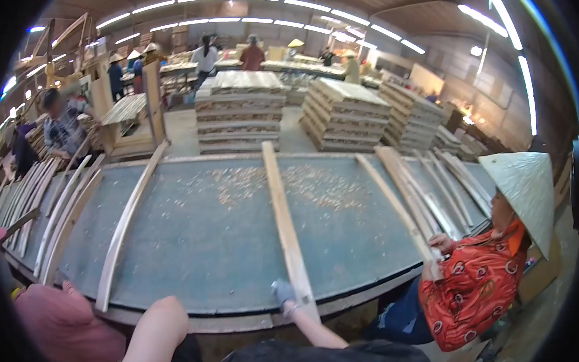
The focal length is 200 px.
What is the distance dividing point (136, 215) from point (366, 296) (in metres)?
1.017

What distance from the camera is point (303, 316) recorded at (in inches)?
15.79

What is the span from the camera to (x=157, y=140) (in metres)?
1.767

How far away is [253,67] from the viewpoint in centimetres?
298.9

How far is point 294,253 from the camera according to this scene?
0.655 metres

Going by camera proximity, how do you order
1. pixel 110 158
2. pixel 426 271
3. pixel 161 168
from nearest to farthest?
pixel 426 271
pixel 161 168
pixel 110 158

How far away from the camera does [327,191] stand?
0.987m

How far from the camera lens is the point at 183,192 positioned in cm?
83.1

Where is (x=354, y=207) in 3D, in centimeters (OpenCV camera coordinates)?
(32.5, 13.3, 92.6)

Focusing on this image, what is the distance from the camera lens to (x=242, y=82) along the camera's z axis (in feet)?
6.181

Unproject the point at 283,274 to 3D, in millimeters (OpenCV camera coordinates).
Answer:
(-20, 318, 615)

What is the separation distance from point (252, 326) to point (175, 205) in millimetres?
600

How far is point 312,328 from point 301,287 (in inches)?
7.50

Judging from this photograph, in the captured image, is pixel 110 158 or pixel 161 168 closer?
pixel 161 168

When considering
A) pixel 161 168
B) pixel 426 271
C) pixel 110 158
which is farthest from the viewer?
pixel 110 158

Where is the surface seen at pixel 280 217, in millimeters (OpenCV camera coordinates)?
(-34, 144, 759)

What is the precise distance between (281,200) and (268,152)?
352 mm

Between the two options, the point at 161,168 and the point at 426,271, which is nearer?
the point at 426,271

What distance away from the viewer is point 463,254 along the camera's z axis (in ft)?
1.233

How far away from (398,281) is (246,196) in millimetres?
805

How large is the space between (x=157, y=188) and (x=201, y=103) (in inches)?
51.52

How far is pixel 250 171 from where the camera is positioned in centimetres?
100.8
